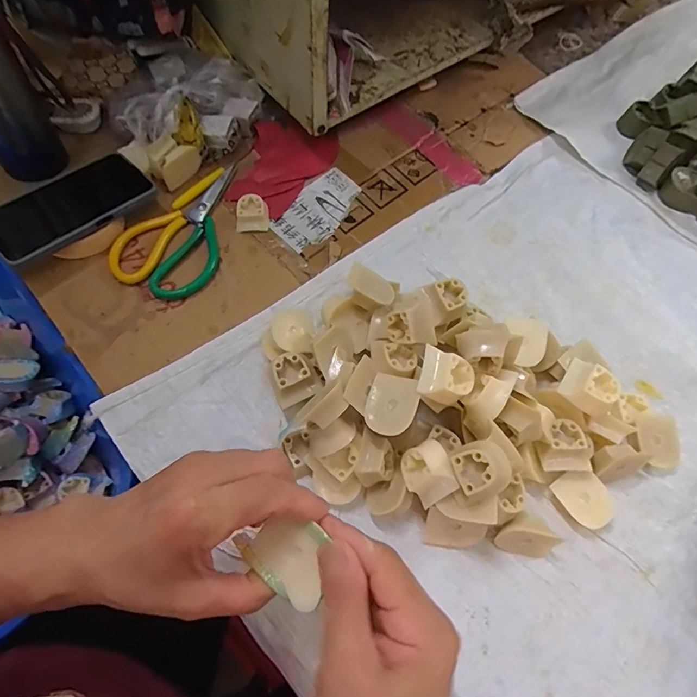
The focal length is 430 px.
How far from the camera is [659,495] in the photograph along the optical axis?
1.305 feet

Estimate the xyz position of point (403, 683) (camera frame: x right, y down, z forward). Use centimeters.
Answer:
(2.4, 14.6, 18.8)

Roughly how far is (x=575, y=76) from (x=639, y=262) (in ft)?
1.063

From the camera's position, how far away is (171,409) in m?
0.402

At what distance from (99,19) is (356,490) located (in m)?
0.535

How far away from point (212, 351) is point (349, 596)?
0.280 m

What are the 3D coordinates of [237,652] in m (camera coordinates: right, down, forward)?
(-0.125, 0.340, 0.482)

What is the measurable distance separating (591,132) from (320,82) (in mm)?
391

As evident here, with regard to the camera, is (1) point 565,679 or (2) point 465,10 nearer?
(1) point 565,679

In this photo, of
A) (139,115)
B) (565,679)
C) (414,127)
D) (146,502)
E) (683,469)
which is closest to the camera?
(146,502)

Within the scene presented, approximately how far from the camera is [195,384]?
0.416 meters

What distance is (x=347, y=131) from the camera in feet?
1.844

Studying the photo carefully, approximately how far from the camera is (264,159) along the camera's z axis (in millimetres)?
533

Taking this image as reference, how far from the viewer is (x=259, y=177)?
1.702 ft

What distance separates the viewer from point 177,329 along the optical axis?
43.7 cm

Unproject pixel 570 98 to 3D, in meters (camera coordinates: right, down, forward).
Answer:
(0.315, -0.355, 0.622)

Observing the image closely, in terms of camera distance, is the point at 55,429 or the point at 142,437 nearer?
the point at 142,437

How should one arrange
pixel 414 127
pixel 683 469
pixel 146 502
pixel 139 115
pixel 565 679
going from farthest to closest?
pixel 414 127 → pixel 139 115 → pixel 683 469 → pixel 565 679 → pixel 146 502

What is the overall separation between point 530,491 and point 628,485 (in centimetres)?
9.2

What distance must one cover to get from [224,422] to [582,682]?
0.363 metres

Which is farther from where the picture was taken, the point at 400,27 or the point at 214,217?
the point at 400,27

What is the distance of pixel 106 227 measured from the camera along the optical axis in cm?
45.6

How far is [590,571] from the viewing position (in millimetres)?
372
